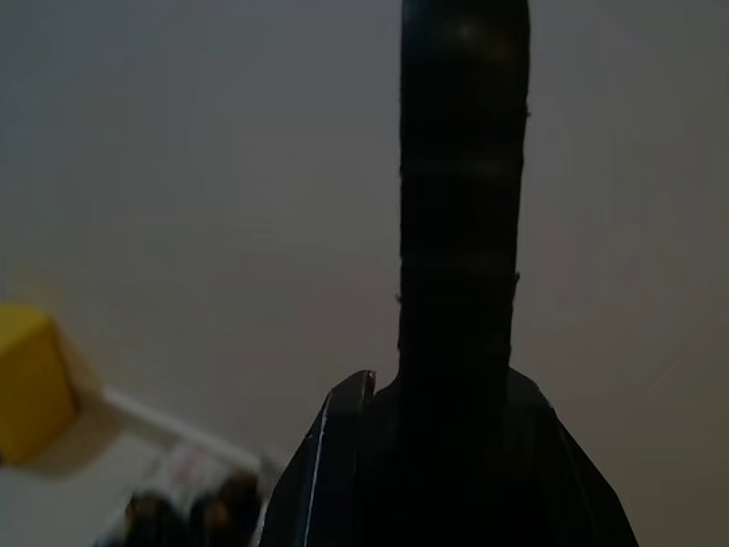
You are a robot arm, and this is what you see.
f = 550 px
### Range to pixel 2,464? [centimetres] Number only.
101.7

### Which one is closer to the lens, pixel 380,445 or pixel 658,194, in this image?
pixel 380,445

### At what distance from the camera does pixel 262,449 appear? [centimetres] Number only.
87.4

